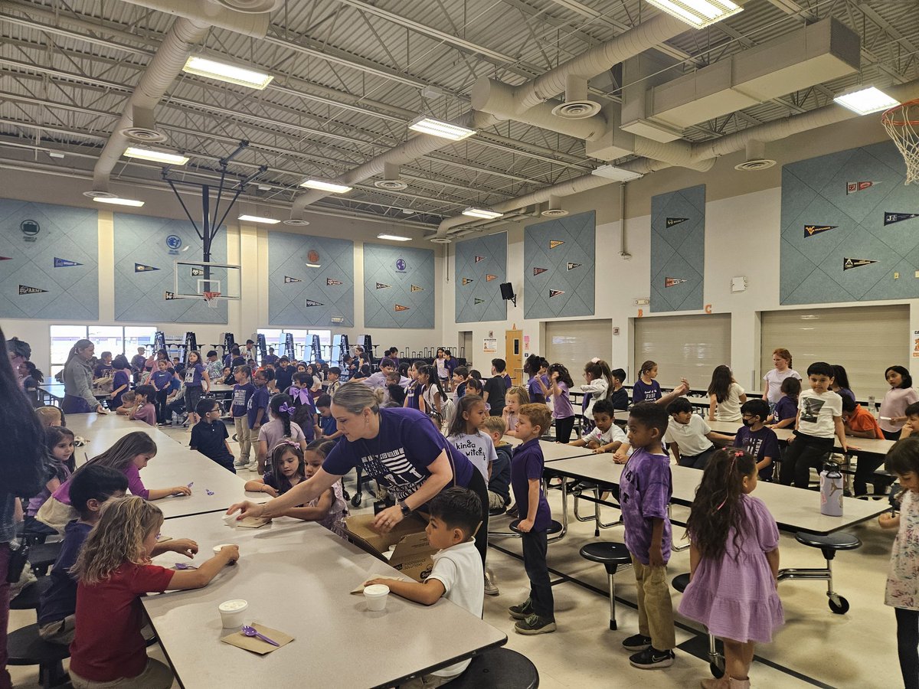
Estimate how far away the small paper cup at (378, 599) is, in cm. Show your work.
Edge pixels: (376, 584), (376, 611)
Real size ≈ 9.1 cm
Apparent size = 611 − 584 = 27 px
Focal length ≈ 570 px
Distance = focal length × real size ÷ apparent size = 570 × 9.1 ÷ 27 = 192.1 cm
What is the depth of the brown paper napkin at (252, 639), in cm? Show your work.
Edge pixels: (221, 639), (293, 639)
Real size ≈ 21.7 cm
Apparent size = 293 − 221 = 72 px
Distance = focal length × real size ÷ apparent size = 570 × 21.7 ÷ 72 = 171.8 cm
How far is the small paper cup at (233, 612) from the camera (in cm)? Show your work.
Edge pixels: (233, 599), (233, 629)
Real size ≈ 9.7 cm
Apparent size = 629 − 599 = 30 px
Distance = focal length × real size ÷ apparent size = 570 × 9.7 ÷ 30 = 184.3 cm
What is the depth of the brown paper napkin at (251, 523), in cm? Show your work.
Edge pixels: (236, 521), (271, 523)
Real size ≈ 17.7 cm
Apparent size = √((271 − 236)² + (523 − 521)²) = 35 px
Distance = focal length × real size ÷ apparent size = 570 × 17.7 ÷ 35 = 288.3 cm
